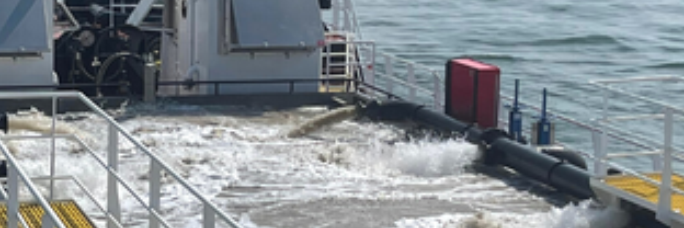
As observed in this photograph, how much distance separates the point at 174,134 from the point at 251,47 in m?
1.88

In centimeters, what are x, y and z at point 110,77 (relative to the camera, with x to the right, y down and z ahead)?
(-279, -44, 1604)

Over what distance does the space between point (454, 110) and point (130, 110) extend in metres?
3.66

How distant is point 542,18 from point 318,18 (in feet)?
75.5

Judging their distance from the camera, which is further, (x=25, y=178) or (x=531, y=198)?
(x=531, y=198)

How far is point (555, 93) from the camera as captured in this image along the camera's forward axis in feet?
90.4

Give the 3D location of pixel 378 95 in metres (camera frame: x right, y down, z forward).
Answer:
(0.47, -0.24, 17.40)

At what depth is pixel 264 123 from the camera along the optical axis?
14760 mm

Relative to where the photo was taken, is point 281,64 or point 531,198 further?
point 281,64

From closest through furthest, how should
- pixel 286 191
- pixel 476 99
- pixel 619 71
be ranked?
pixel 286 191, pixel 476 99, pixel 619 71

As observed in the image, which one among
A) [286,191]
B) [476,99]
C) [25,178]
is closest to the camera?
[25,178]

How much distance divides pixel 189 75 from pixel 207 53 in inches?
14.1

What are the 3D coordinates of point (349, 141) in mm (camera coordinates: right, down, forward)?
(79, 286, 13982)

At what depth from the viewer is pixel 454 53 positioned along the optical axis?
3333 centimetres

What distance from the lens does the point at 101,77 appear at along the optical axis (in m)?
15.9

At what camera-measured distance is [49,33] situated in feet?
49.0

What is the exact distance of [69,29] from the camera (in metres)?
17.2

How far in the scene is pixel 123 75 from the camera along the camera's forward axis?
16.1 metres

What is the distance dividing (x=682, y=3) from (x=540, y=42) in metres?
8.24

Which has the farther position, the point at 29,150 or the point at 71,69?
the point at 71,69

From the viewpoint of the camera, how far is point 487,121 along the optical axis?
14.6 m

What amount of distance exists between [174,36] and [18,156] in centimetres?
429

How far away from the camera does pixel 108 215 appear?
816cm
